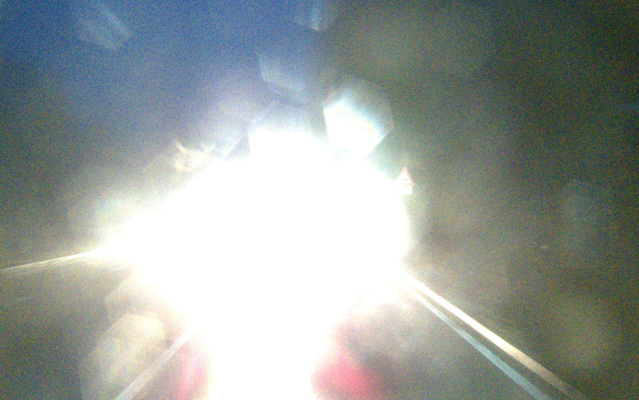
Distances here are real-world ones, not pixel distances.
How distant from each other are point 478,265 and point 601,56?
219 inches

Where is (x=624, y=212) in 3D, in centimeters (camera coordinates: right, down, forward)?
(542, 21, 1052)

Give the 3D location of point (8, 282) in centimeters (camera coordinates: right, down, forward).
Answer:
(-757, 192, 1463)

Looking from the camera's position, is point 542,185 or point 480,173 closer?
point 542,185

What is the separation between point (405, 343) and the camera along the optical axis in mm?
24045

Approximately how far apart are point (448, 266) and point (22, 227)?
2176cm

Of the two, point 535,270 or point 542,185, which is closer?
point 535,270

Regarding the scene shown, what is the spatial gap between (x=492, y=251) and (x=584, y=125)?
375 centimetres

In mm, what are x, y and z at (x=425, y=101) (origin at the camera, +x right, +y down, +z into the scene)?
(5492, -4842, 30901)

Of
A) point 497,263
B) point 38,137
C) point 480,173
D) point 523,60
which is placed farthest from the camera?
point 38,137

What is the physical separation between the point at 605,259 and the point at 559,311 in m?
1.46

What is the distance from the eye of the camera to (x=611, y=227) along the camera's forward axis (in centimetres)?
1111

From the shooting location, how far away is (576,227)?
12.4 metres

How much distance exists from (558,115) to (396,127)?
437 inches

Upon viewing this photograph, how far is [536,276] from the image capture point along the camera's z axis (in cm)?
1140

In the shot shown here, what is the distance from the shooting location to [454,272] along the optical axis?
15.1 m

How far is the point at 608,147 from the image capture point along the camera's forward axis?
41.2ft

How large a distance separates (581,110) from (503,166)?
5.15 meters

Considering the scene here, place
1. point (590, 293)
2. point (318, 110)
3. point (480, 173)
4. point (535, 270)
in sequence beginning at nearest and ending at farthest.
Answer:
point (590, 293)
point (535, 270)
point (480, 173)
point (318, 110)

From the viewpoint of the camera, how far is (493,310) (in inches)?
366

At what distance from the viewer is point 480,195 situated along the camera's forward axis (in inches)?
809

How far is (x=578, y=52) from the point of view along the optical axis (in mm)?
12081

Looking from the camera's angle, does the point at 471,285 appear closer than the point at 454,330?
No
